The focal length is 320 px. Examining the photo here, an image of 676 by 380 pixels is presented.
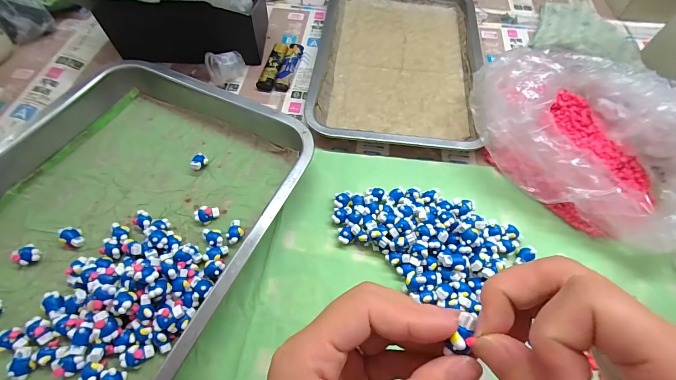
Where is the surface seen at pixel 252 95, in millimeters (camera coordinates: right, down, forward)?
(-105, -117, 398)

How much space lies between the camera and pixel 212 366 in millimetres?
249

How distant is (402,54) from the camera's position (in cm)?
44.7

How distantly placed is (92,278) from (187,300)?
78 mm

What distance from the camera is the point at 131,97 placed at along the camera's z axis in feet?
1.23

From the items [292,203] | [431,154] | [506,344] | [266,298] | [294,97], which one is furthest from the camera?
[294,97]

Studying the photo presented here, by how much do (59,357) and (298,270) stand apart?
187 millimetres

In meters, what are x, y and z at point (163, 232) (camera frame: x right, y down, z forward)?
(-0.156, 0.038, 0.288)

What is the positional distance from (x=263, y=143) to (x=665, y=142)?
0.39 meters

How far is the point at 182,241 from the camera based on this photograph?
29.9 centimetres

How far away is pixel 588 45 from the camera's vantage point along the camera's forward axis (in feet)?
1.34

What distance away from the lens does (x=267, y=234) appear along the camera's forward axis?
306mm

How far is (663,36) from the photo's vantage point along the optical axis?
42.2 centimetres

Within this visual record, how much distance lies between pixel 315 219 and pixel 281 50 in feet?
0.82

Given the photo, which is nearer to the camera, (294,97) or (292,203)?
(292,203)

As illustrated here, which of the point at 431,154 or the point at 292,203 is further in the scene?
the point at 431,154

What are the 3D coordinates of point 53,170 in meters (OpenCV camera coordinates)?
(-0.286, -0.020, 0.324)

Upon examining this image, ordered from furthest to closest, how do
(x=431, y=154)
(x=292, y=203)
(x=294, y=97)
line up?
(x=294, y=97)
(x=431, y=154)
(x=292, y=203)

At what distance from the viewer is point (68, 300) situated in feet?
0.86

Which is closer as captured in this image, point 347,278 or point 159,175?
point 347,278

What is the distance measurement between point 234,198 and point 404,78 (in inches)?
10.31

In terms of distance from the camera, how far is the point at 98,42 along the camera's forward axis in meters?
0.41

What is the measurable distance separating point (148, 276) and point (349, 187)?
19.2cm
